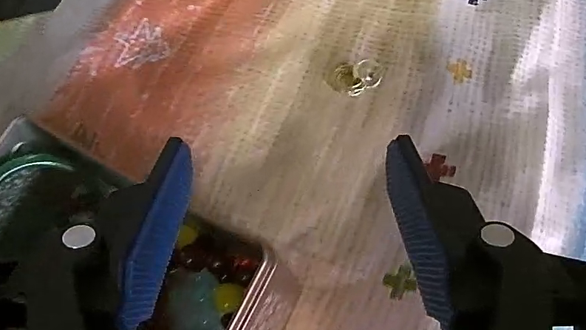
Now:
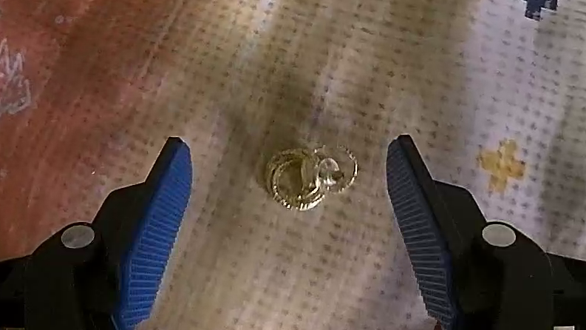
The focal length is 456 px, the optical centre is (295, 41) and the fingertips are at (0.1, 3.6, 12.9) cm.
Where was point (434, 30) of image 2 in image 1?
[420, 10]
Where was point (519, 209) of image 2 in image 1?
[472, 94]
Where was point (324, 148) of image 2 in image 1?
[363, 64]
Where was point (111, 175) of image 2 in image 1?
[237, 85]
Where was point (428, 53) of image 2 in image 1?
[416, 20]
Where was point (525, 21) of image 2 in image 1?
[468, 5]
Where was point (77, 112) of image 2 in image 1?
[209, 55]
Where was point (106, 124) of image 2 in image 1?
[231, 60]
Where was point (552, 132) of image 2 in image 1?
[486, 56]
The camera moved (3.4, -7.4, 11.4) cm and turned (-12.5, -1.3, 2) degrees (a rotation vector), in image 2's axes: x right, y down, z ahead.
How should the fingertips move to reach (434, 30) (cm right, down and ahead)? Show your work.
In image 1: (420, 10)
Lens distortion: small
Without the rotation = (420, 10) rotated by (12.5, 1.3, -2) degrees = (434, -99)
Disparity in y = -99 − 30 = -129 px
Pixels from centre = -99 − 41 = -140 px
Depth = (focal length × move down − pixels from centre × move ahead) / disparity = (456 × (-7.4) − (-140) × 11.4) / (-129) = (-3374.4 − (-1596)) / (-129) = -1778.4 / (-129) = 13.8 cm
Right of the camera = (x − centre x) × depth / focal length = (434 − 295) × 13.8 / 456 = 4.2 cm
Down from the camera = (y − centre y) × depth / focal length = (30 − 41) × 13.8 / 456 = -0.3 cm
From the fingertips = (right, down, depth) − fingertips = (4.2, -0.3, 13.8) − (0.1, 3.6, 12.9) = (4.1, -3.9, 0.9) cm
Would the fingertips close on that exact spot? no
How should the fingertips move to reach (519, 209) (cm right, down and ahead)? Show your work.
In image 1: (472, 94)
Lens distortion: too large to triangulate
Depth by eye ≈ 11.4 cm
Right of the camera ≈ 6.5 cm
Down from the camera ≈ 4.9 cm
From the fingertips = (right, down, depth) − fingertips = (6.5, 4.9, 11.4) − (0.1, 3.6, 12.9) = (6.4, 1.3, -1.5) cm
Would the fingertips close on that exact spot? no
